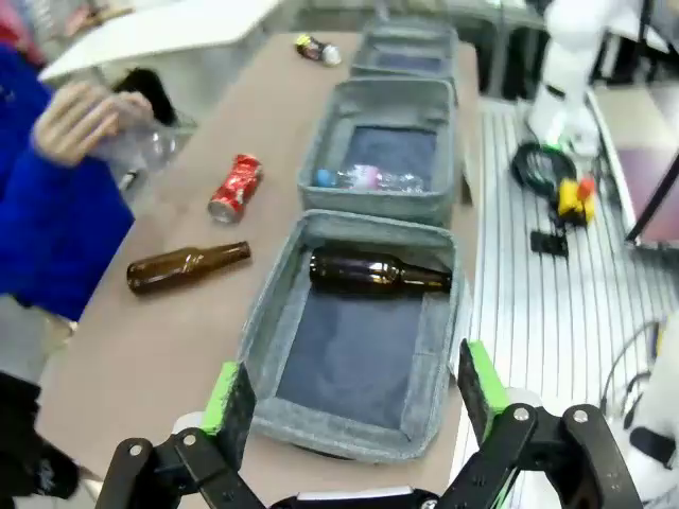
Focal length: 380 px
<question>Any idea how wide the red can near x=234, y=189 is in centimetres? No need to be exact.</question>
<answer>5</answer>
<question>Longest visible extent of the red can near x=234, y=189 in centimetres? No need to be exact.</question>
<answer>13</answer>
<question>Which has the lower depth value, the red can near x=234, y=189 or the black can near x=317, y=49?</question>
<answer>red can</answer>
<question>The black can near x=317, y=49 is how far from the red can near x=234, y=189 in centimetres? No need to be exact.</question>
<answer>50</answer>
